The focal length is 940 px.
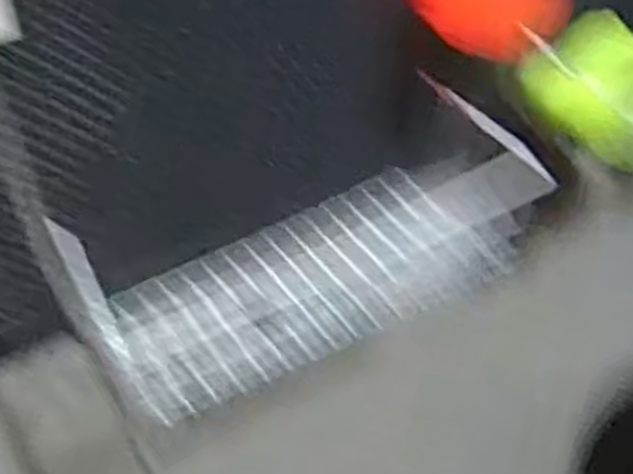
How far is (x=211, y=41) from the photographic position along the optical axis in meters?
0.759

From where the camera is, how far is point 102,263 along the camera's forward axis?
2.772 ft

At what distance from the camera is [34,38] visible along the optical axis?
66.9 centimetres

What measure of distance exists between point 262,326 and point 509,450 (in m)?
0.924

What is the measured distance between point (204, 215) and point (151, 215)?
57 millimetres

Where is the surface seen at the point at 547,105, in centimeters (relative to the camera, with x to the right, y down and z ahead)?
(20.5, -11.8, 85.8)

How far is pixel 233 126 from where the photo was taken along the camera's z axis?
834 millimetres

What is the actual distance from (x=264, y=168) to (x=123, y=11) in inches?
9.12

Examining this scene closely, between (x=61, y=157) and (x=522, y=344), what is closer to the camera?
(x=61, y=157)

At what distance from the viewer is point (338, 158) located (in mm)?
909

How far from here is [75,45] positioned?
0.696 m

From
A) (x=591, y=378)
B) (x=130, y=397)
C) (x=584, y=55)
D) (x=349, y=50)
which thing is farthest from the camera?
(x=591, y=378)

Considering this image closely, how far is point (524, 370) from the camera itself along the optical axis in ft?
5.007

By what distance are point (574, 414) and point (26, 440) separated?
951 mm

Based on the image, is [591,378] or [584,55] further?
[591,378]

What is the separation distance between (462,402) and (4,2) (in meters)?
1.125

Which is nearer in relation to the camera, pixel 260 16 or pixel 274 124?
pixel 260 16

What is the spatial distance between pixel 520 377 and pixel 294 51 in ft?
2.942

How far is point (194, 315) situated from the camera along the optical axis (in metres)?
0.808

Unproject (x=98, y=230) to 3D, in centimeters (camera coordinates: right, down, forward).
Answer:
(-19.3, -0.6, 82.4)

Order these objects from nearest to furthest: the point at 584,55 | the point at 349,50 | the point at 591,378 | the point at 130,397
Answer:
1. the point at 130,397
2. the point at 349,50
3. the point at 584,55
4. the point at 591,378

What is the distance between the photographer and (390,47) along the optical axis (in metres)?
0.831

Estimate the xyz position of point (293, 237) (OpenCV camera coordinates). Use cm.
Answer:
(-2.3, 0.1, 90.6)
